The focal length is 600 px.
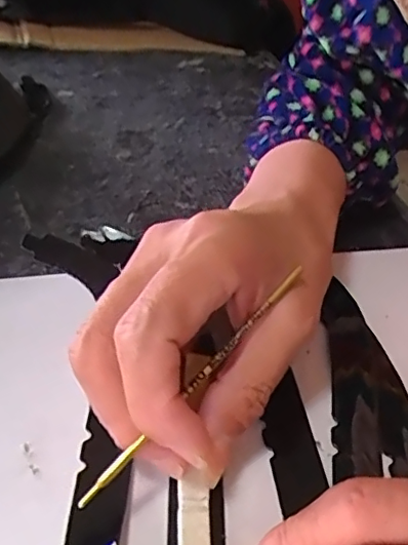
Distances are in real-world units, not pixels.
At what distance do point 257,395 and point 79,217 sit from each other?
17.3 centimetres

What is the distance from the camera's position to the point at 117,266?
29.5 cm

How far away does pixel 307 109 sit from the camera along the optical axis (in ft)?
1.043

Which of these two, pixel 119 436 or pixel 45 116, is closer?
pixel 119 436

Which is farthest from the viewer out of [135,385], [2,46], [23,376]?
[2,46]

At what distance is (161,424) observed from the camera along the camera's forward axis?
0.169m

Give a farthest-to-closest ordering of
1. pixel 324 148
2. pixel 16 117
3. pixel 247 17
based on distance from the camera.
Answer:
pixel 247 17, pixel 16 117, pixel 324 148

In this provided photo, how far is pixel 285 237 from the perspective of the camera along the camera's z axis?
21.5 cm

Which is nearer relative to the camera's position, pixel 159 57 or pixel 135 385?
pixel 135 385

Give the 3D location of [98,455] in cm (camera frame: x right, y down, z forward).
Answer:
(-3.7, 6.4, 20.9)

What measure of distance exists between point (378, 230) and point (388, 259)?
32mm

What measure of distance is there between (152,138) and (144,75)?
0.108 metres

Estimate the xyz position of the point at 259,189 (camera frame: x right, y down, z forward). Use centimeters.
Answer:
(2.6, -3.8, 28.0)

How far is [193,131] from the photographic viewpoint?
16.52 inches

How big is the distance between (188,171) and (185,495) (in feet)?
0.755

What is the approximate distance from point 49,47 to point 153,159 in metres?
0.200

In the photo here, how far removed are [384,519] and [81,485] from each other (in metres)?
0.103

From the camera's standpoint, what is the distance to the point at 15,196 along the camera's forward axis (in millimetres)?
341

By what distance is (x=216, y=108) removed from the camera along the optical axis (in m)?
0.457

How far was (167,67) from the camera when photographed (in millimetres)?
511

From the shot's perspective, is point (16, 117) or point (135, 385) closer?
point (135, 385)

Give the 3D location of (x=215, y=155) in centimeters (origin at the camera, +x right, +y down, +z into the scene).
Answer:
(0.9, -7.5, 39.9)

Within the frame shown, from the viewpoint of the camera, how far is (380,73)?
355 millimetres
